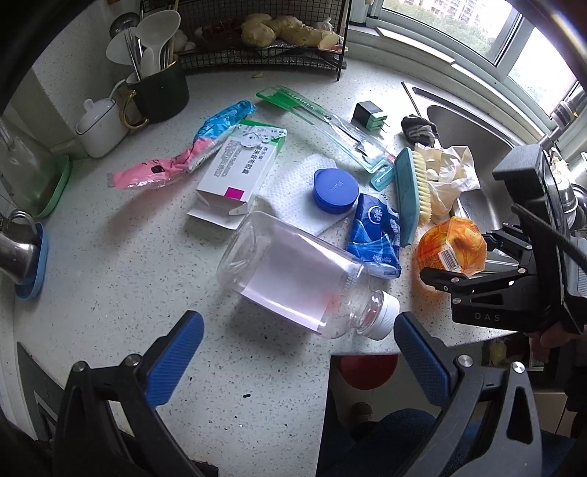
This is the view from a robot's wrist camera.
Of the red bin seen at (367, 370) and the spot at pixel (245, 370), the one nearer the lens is the spot at pixel (245, 370).
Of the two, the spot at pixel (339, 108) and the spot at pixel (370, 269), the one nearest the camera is the spot at pixel (370, 269).
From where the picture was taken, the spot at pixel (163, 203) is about 216 millimeters away.
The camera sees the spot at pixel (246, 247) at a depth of 171 millimeters.
